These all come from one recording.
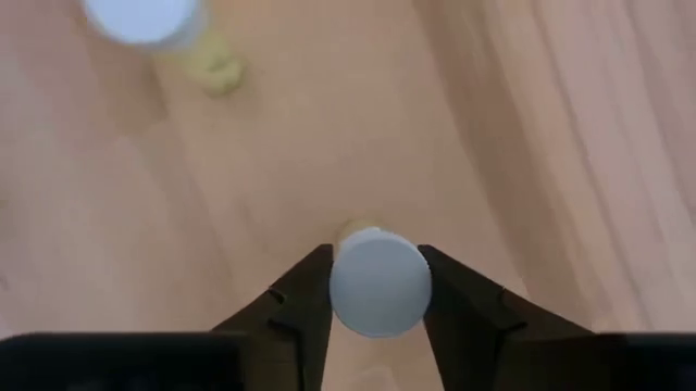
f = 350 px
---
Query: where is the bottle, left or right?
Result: left
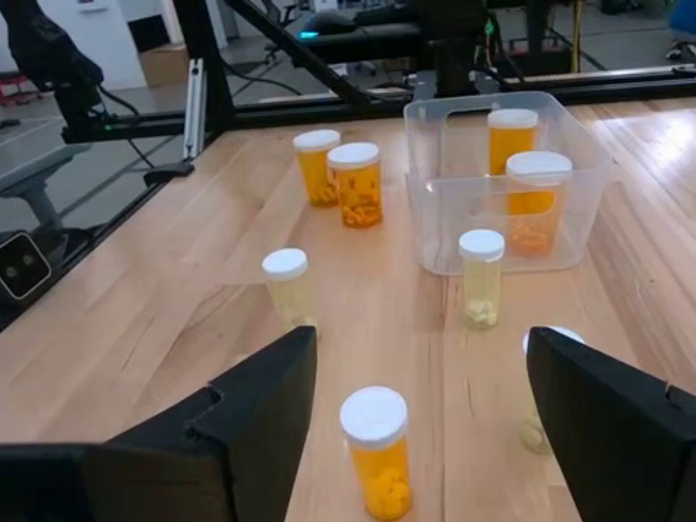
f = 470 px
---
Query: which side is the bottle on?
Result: right
